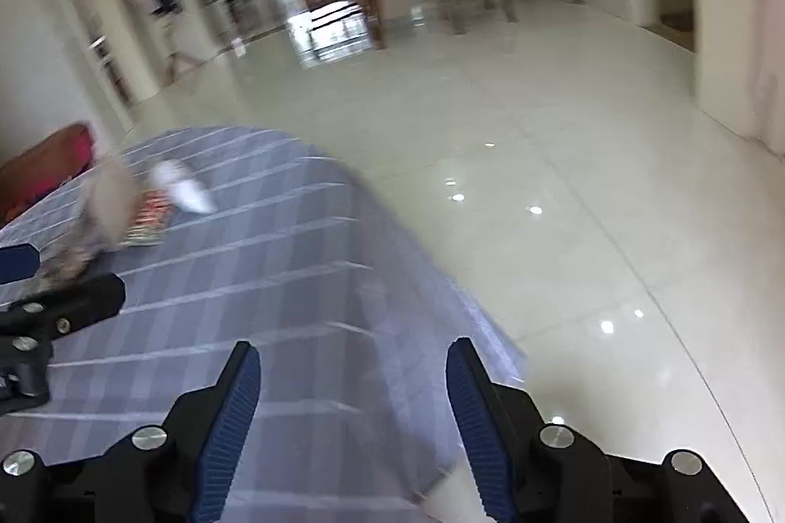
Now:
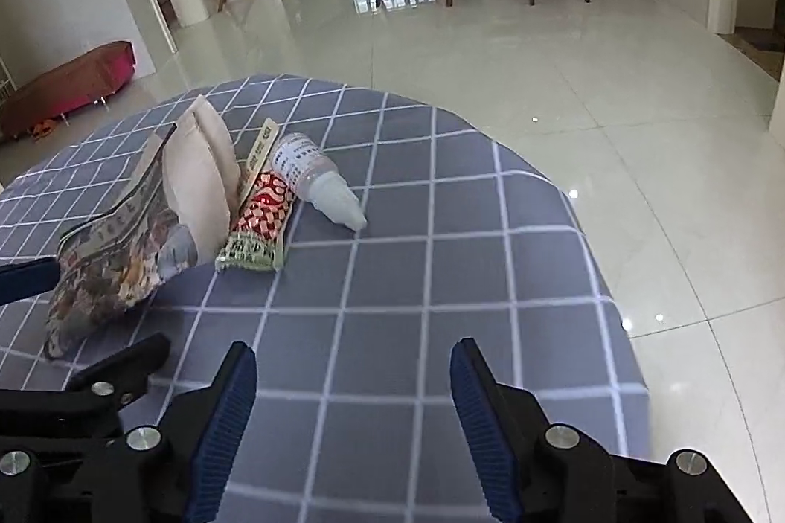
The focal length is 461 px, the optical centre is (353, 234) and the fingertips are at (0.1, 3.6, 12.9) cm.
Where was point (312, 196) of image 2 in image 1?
[180, 200]
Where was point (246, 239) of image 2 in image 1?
[141, 230]
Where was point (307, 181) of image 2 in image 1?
[173, 188]
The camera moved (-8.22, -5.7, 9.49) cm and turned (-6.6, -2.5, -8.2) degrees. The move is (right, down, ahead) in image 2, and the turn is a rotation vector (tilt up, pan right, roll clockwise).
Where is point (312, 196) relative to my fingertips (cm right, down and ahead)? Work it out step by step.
In image 1: (180, 200)
Lens distortion: too large to triangulate
Estimated depth ~ 20.9 cm
Right of the camera = (x - centre x) * depth / focal length = (312 - 353) * 20.9 / 461 = -1.9 cm
Down from the camera = (y - centre y) * depth / focal length = (196 - 234) * 20.9 / 461 = -1.7 cm
From the fingertips = (right, down, depth) - fingertips = (-1.9, -1.7, 20.9) - (0.1, 3.6, 12.9) = (-2.0, -5.3, 8.0) cm
Is that point where the fingertips would close? no
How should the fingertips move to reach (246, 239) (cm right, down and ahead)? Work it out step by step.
In image 1: (141, 230)
Lens distortion: large, but it mostly cancels out here
Corrected for the turn = (141, 230) rotated by (6.6, 2.5, 8.2) degrees = (169, 149)
Shift in y = 149 - 239 = -90 px
Pixels from centre = 149 - 234 = -85 px
Depth = (focal length * move down - pixels from centre * move ahead) / shift = (461 * (-5.7) - (-85) * 9.49) / (-90) = (-2627.7 - (-806.65)) / (-90) = -1821.05 / (-90) = 20.2 cm
Right of the camera = (x - centre x) * depth / focal length = (246 - 353) * 20.2 / 461 = -4.7 cm
Down from the camera = (y - centre y) * depth / focal length = (239 - 234) * 20.2 / 461 = 0.2 cm
From the fingertips = (right, down, depth) - fingertips = (-4.7, 0.2, 20.2) - (0.1, 3.6, 12.9) = (-4.8, -3.4, 7.3) cm
Is that point where the fingertips would close? no
